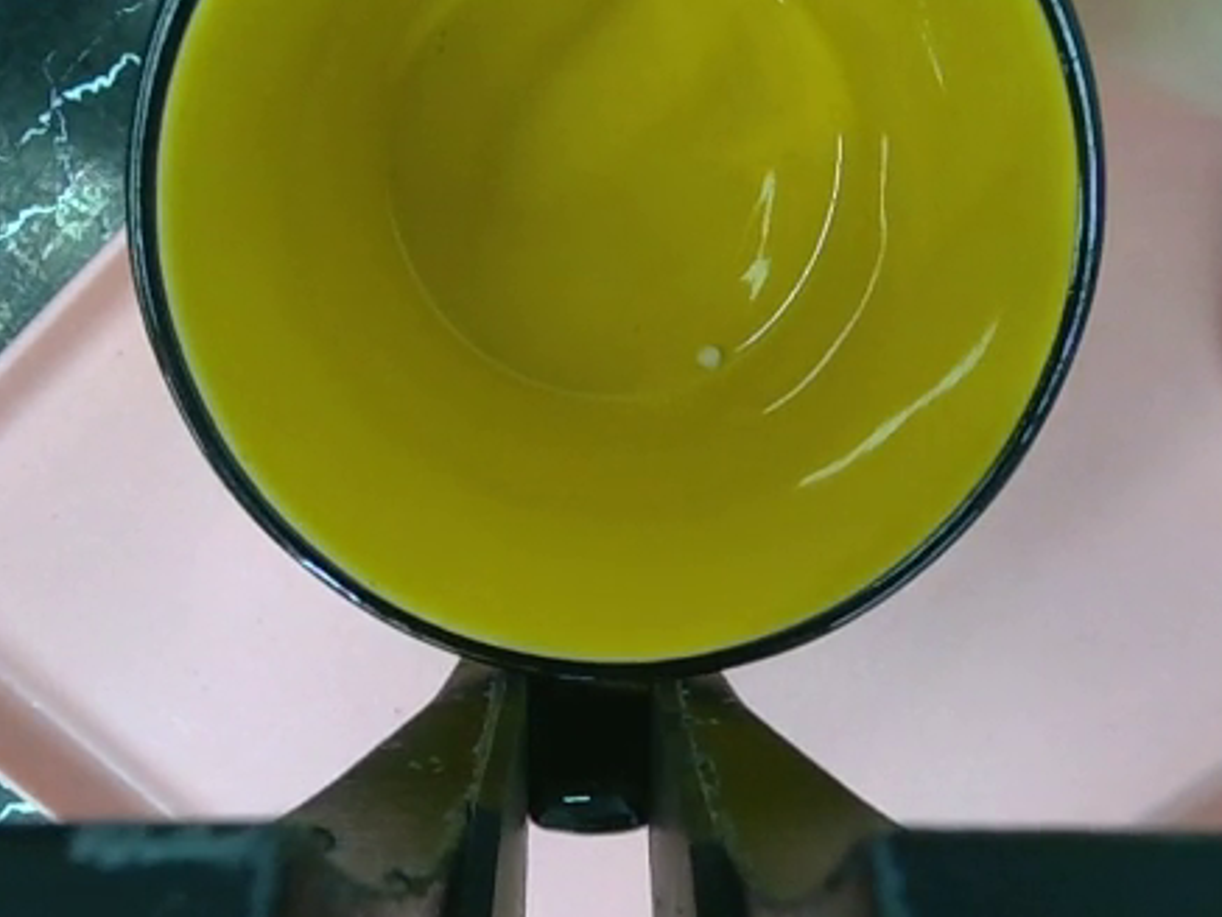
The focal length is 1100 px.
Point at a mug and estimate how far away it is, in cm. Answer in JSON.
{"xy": [613, 171], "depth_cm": 14.7}
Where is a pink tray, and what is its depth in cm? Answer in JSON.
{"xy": [1161, 638], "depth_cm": 20.7}
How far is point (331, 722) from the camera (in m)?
0.217
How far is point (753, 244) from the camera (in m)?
0.148
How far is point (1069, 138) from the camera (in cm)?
9.4
